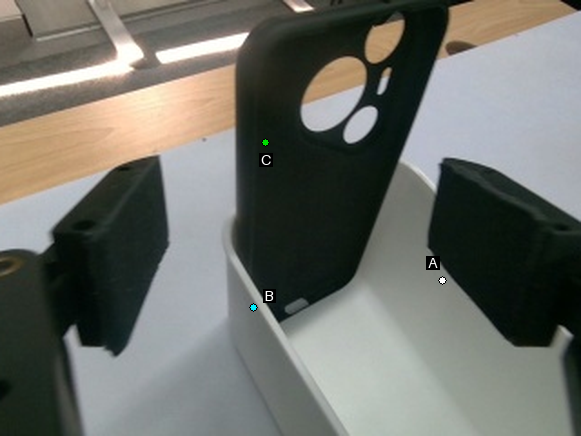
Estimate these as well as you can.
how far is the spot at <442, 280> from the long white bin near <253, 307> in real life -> about 0.098 metres
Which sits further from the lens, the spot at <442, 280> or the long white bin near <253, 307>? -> the spot at <442, 280>
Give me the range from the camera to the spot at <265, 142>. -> about 0.125 metres
